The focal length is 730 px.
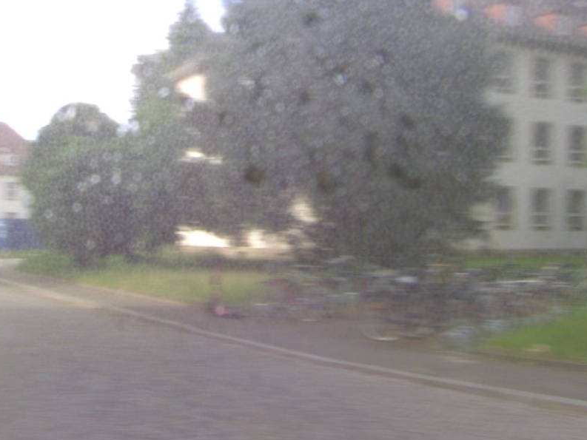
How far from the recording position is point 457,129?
2327 cm

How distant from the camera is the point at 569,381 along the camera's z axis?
27.9ft

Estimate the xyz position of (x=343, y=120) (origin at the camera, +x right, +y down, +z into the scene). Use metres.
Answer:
(1.27, -2.54, 19.61)

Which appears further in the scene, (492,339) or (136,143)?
(136,143)

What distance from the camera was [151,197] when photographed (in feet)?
98.2

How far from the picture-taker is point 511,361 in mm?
9704

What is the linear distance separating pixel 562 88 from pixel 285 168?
92.6 feet

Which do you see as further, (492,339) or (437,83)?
(437,83)

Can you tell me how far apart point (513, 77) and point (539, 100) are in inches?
92.0

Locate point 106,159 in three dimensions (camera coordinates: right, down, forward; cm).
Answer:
(-711, -222, 2691)

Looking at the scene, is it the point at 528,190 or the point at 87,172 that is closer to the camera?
the point at 87,172

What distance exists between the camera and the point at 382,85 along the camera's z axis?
20.1 meters

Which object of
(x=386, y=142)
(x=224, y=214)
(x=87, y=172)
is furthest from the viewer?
(x=87, y=172)

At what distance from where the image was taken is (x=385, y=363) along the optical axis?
962 cm

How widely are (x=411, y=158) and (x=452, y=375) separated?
468 inches

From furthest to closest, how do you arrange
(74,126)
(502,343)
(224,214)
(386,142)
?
(74,126), (224,214), (386,142), (502,343)

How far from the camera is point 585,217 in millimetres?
44167

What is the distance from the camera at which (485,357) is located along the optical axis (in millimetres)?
9940

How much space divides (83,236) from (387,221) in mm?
12146

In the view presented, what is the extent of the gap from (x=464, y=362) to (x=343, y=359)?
153 cm

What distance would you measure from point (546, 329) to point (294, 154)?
10427 mm

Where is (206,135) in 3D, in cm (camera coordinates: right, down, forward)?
(-272, -249, 2216)

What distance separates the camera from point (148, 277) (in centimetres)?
2107
